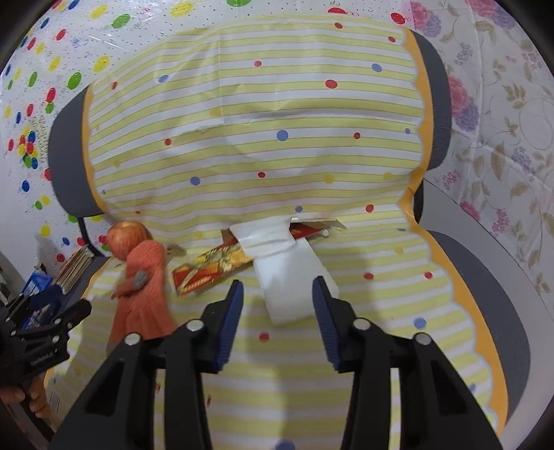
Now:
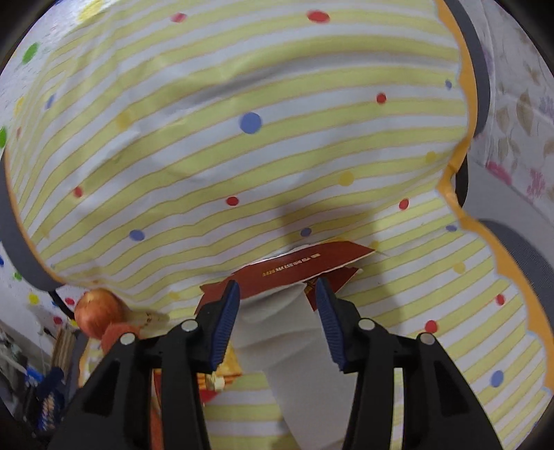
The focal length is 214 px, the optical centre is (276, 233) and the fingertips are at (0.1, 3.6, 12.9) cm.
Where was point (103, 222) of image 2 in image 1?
[178, 165]
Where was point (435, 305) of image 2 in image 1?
[375, 265]
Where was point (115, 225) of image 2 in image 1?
[184, 169]
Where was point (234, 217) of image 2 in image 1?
[260, 185]
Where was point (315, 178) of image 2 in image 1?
[311, 173]
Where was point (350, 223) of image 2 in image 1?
[328, 210]
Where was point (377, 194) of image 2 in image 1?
[349, 194]
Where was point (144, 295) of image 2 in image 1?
[177, 228]
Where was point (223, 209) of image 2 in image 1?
[255, 178]
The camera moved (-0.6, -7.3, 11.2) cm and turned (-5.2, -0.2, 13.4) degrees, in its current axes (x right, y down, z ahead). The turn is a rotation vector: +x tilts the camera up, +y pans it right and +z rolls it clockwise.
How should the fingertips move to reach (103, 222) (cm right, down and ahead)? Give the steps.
Match in image 1: (178, 165)
Lens distortion: too large to triangulate
Depth by eye ≈ 13.9 cm
Right of the camera ≈ -14.9 cm
Down from the camera ≈ -1.0 cm
From the fingertips = (right, down, depth) - fingertips = (-14.9, -1.0, 13.9) - (0.1, 3.6, 12.9) = (-15.0, -4.6, 1.0) cm
Between the fingers? no
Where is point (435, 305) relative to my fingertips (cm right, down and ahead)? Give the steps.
Match in image 1: (375, 265)
Lens distortion: too large to triangulate
Depth by eye ≈ 13.6 cm
Right of the camera ≈ 13.5 cm
Down from the camera ≈ 6.1 cm
From the fingertips = (right, down, depth) - fingertips = (13.5, 6.1, 13.6) - (0.1, 3.6, 12.9) = (13.4, 2.5, 0.7) cm
Between the fingers? no
